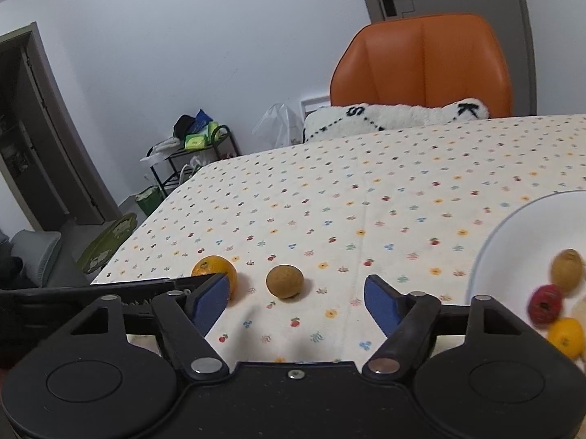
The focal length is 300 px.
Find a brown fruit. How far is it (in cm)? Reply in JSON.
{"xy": [283, 279], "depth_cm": 21.5}
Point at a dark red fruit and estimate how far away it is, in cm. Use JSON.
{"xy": [545, 305], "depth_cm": 11.8}
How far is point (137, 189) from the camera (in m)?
2.47
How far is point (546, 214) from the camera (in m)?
0.16
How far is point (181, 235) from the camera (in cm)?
35.3
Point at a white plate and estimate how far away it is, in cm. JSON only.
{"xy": [513, 261], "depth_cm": 14.9}
